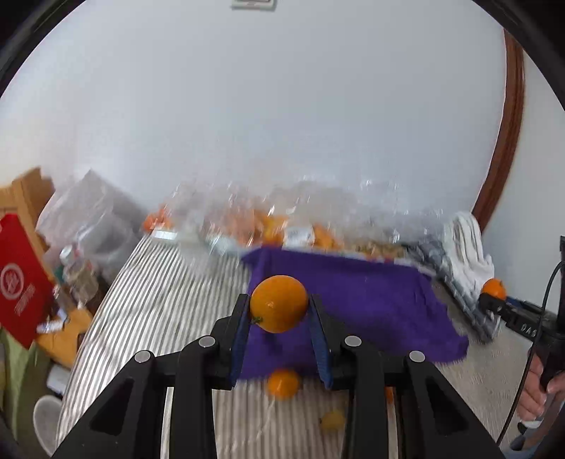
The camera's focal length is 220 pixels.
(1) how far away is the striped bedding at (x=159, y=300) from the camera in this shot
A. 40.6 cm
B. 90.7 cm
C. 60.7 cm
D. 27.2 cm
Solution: D. 27.2 cm
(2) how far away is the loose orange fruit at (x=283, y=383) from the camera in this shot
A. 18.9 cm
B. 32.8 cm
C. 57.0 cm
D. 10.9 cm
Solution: A. 18.9 cm
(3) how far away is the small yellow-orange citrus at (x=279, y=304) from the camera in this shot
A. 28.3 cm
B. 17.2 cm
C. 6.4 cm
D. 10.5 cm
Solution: D. 10.5 cm
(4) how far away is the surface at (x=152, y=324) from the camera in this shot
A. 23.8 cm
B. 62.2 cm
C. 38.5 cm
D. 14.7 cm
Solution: A. 23.8 cm
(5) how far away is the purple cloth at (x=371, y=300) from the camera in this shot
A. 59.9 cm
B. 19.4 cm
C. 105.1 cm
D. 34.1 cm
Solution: D. 34.1 cm
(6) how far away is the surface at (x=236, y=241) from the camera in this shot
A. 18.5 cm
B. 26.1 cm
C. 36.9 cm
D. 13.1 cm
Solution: C. 36.9 cm
